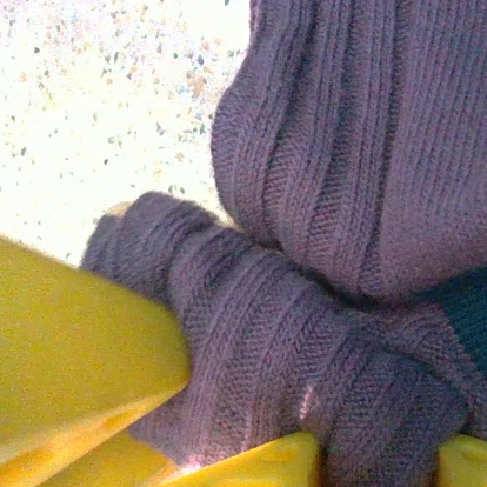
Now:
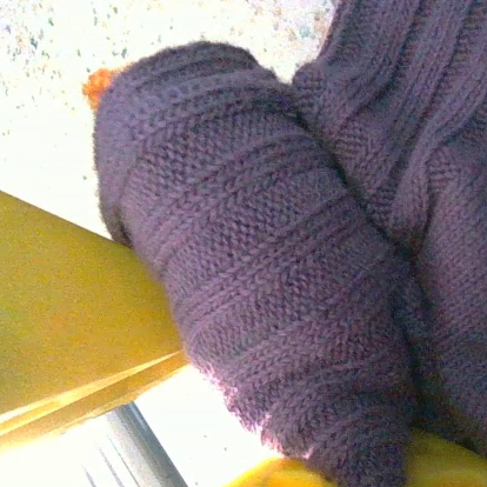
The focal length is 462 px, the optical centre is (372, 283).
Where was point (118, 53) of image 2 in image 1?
[17, 154]
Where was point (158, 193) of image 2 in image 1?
moved
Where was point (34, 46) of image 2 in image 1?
out of view
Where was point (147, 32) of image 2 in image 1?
[44, 128]
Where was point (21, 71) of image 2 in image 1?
out of view
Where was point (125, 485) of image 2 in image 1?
out of view
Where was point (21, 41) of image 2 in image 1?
out of view
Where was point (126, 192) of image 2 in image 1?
moved
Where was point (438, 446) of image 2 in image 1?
on the gripper
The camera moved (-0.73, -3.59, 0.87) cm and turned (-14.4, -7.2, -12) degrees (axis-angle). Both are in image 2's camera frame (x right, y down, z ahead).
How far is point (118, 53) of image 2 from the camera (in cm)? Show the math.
Same point in image 1: (17, 154)
Lens distortion: small
Corrected for the turn = (17, 154) rotated by (14.4, 7.2, 12) degrees = (111, -37)
Parallax in y = -37 - 53 = -90 px
Pixels from centre = -37 - 283 = -320 px
Depth = (focal length · move down - pixels from centre · move ahead) / parallax = (462 · (-3.59) - (-320) · 0.87) / (-90) = (-1658.58 - (-278.4)) / (-90) = -1380.18 / (-90) = 15.3 cm
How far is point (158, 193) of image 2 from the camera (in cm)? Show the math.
Same point in image 1: it moved, so can't triangulate
Depth ≈ 7.1 cm
